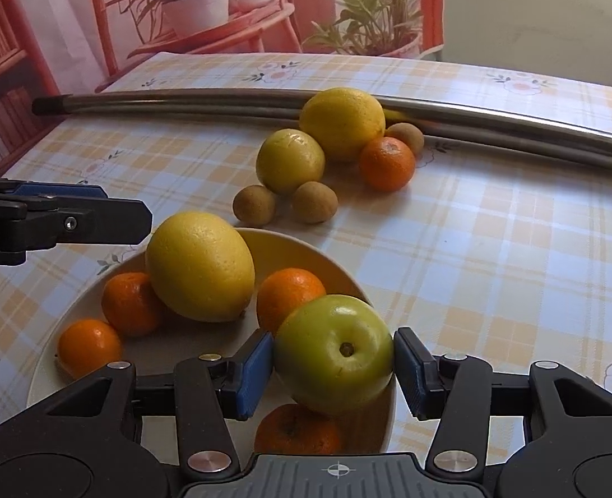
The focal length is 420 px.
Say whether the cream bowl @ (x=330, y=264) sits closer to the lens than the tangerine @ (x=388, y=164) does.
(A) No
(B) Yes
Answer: B
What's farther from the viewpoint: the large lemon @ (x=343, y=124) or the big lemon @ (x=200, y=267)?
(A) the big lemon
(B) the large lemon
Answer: B
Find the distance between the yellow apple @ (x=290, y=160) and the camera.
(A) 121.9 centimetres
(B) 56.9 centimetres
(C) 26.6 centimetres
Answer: C
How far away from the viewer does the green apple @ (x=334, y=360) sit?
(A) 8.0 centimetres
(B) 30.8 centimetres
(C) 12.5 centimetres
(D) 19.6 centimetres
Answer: C
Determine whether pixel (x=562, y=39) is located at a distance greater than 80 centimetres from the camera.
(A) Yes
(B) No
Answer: A
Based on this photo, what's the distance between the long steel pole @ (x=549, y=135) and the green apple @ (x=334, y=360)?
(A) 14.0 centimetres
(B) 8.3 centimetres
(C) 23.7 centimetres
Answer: C
